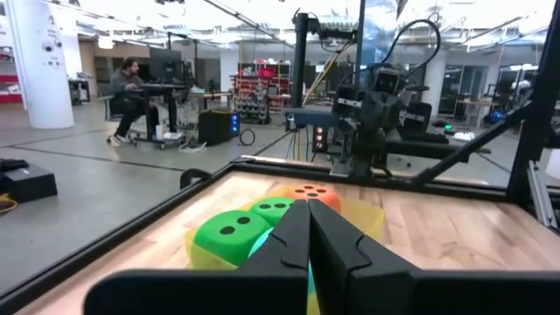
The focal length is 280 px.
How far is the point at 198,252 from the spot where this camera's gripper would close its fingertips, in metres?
0.260

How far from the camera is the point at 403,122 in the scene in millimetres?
576

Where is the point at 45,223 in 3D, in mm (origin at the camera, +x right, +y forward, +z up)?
(-1896, 2237, -509)

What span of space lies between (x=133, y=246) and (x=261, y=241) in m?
0.250

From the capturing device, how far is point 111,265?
391 millimetres

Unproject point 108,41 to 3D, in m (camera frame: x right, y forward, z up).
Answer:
(-3.695, 5.968, 2.518)

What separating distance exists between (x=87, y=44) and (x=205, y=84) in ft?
9.035

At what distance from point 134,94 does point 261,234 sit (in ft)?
15.771

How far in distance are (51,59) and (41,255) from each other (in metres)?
4.443

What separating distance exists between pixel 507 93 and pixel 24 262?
673.6 centimetres

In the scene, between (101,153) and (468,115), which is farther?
(468,115)

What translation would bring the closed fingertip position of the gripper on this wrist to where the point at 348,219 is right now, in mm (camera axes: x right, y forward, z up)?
(104, 379, -83)

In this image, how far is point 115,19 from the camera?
5.747 m

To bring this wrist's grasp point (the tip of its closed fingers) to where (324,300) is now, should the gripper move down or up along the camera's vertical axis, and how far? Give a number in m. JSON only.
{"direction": "down", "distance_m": 0.021}

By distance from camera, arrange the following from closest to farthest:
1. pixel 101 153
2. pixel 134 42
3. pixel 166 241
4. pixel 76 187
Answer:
pixel 166 241 → pixel 76 187 → pixel 101 153 → pixel 134 42

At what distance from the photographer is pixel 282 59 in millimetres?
6013

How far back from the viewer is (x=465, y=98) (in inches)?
205.31

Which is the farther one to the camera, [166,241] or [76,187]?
[76,187]

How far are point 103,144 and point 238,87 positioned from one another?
103.66 inches

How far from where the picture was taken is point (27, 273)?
1683mm

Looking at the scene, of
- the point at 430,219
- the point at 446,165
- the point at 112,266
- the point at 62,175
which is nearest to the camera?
the point at 112,266

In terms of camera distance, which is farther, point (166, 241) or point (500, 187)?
point (500, 187)

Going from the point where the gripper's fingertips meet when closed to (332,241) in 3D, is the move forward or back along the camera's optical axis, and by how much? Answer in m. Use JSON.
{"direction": "back", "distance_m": 0.037}

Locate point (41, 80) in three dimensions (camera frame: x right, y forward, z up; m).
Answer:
(-4.076, 4.738, 1.335)

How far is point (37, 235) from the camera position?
6.782ft

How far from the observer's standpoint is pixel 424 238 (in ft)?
1.622

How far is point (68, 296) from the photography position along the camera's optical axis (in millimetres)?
332
